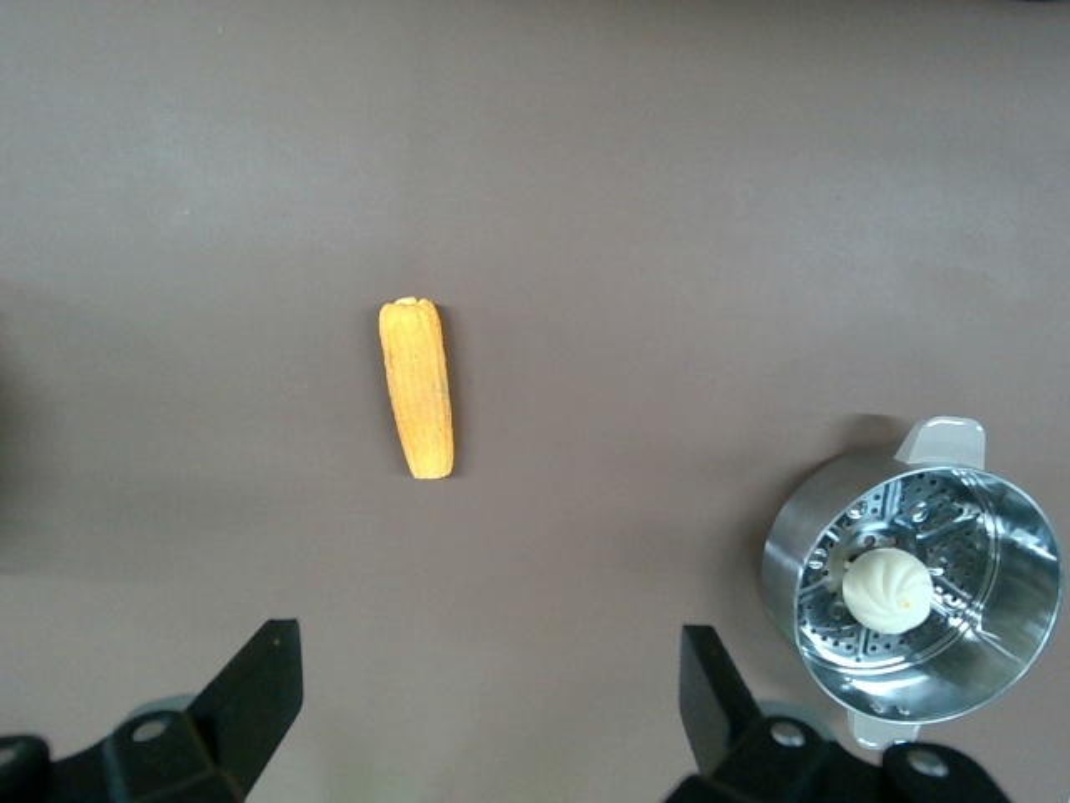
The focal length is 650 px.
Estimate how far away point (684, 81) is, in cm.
54.3
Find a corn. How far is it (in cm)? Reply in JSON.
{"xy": [410, 325], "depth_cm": 52.5}
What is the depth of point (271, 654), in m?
0.133
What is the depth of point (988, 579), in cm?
61.8
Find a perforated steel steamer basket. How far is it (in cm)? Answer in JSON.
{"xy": [927, 501], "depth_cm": 61.6}
